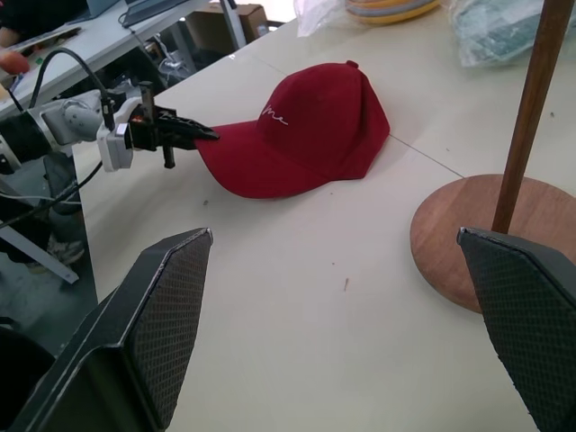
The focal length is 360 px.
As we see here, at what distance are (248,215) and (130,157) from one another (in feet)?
0.496

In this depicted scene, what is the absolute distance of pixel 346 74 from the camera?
0.407m

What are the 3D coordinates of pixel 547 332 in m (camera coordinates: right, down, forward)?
(0.051, 0.022, 0.067)

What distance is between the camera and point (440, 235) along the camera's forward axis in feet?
0.978

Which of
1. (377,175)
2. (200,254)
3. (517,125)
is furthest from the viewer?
(377,175)

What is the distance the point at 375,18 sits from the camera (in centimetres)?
59.8

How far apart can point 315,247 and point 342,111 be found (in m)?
0.161

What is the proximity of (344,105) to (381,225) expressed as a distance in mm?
148

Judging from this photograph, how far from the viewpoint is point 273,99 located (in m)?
0.416

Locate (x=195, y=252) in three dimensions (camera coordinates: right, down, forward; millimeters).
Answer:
(-22, 9, 89)

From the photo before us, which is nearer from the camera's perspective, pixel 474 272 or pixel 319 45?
pixel 474 272

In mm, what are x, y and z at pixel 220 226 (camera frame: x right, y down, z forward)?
(-72, 12, 404)

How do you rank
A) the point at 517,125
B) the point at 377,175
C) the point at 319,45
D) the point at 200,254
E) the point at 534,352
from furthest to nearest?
the point at 319,45
the point at 377,175
the point at 517,125
the point at 200,254
the point at 534,352

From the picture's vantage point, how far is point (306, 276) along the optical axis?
32.7cm

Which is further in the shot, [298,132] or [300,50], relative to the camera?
[300,50]

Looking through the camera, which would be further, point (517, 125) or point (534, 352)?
point (517, 125)

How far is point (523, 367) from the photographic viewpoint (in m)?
0.075

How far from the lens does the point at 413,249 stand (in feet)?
0.976

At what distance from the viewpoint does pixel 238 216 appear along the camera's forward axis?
408mm

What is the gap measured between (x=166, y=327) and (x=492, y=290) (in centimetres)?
7.7

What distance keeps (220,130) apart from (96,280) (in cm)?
23.0

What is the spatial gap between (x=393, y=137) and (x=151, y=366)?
40.9 cm

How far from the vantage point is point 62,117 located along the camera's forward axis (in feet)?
1.350
